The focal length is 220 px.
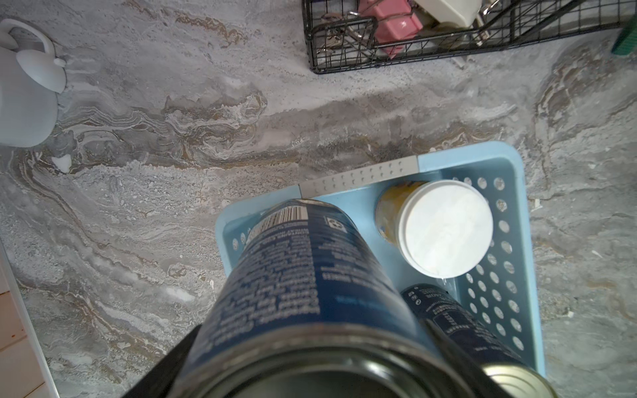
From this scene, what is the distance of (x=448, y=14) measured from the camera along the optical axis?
17.4 cm

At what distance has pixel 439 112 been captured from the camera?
0.215 metres

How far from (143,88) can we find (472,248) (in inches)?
12.49

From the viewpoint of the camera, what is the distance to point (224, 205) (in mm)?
235

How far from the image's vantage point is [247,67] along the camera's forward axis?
8.51 inches

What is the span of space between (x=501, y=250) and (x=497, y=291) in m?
0.038

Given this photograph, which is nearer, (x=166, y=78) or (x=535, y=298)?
(x=535, y=298)

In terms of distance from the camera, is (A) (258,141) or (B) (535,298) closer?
(B) (535,298)

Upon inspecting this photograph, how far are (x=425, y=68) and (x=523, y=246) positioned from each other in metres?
0.162

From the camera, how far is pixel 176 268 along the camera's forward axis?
0.810 feet

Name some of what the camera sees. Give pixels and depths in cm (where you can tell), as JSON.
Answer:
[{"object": "white-lidded jar", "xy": [445, 228], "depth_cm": 15.1}, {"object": "blue-labelled can", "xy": [303, 275]}]

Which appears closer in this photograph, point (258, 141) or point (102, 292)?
point (258, 141)

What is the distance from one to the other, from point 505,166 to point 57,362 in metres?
0.496

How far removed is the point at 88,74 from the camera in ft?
0.728

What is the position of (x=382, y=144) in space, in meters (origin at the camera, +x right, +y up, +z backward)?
(0.069, 0.055, -0.221)

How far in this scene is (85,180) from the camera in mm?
236

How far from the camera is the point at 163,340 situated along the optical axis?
260mm

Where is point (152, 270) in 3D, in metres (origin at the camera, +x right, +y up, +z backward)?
(-0.178, -0.069, -0.248)
